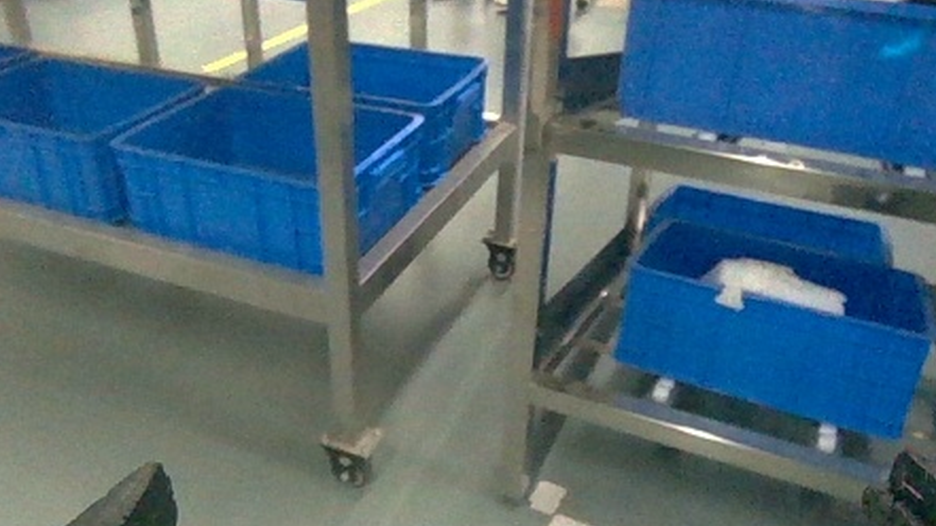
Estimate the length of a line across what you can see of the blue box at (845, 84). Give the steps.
True size ~ 17.4 cm
Edges: (838, 151), (856, 0)
Size in the image = sqrt((856 - 838)**2 + (151 - 0)**2) = 152 px
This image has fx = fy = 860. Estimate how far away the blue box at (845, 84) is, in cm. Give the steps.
Distance from the camera = focal length * true size / size in the image = 860 * 17.4 / 152 = 98.4 cm
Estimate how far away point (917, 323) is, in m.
1.262
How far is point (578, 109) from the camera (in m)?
1.147
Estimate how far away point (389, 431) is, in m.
1.609
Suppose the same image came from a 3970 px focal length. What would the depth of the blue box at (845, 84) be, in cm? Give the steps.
Distance from the camera = focal length * true size / size in the image = 3970 * 17.4 / 152 = 454.5 cm
